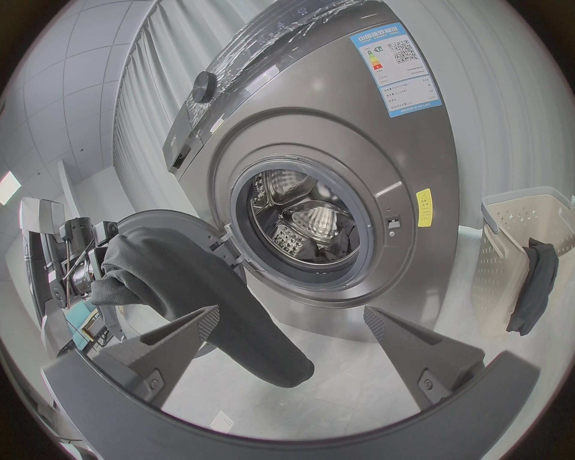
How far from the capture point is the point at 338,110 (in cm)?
15.4

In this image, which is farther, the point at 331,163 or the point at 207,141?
the point at 207,141

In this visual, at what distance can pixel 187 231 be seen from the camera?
13.47 inches

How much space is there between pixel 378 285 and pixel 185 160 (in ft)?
1.722

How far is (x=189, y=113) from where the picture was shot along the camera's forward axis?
0.791 ft

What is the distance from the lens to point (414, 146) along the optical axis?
0.441 ft

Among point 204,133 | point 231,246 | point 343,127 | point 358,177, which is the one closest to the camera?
point 343,127

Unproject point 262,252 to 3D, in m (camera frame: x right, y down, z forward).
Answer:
(-0.071, 0.064, 0.432)

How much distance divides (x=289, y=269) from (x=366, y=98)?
40.8 cm

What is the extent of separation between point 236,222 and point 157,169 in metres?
1.763

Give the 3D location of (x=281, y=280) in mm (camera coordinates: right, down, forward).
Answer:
(-17, 142, 426)

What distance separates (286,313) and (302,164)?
1.725 ft

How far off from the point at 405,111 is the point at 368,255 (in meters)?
0.218

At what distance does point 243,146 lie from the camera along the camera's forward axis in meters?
0.250

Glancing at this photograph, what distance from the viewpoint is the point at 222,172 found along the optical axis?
1.009 feet

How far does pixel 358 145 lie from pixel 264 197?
0.516 metres

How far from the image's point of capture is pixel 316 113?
16.8 centimetres

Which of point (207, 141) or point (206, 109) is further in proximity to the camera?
point (207, 141)

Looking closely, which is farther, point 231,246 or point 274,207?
point 274,207

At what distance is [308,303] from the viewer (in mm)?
419

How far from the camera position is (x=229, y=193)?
334mm

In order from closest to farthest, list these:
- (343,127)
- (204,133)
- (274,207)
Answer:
1. (343,127)
2. (204,133)
3. (274,207)

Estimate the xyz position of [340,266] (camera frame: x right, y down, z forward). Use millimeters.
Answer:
(132, 93, 374)
